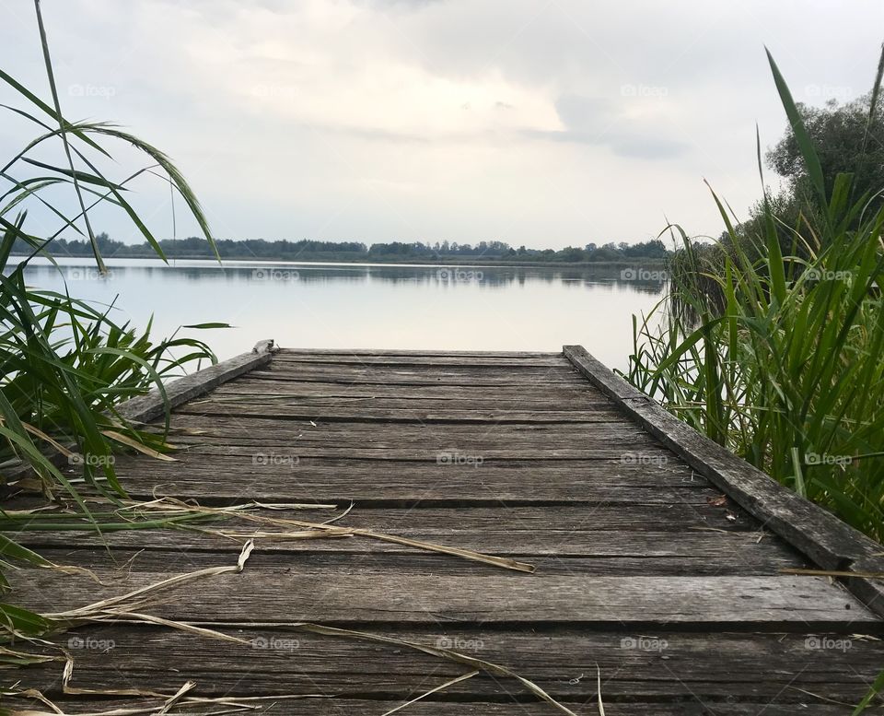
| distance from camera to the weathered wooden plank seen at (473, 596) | 115 centimetres |
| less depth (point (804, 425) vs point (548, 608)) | point (548, 608) |
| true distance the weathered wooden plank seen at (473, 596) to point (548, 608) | 10 centimetres |
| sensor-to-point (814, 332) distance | 142 centimetres |
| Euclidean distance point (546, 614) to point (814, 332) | 69 centimetres |
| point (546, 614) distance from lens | 112 centimetres |
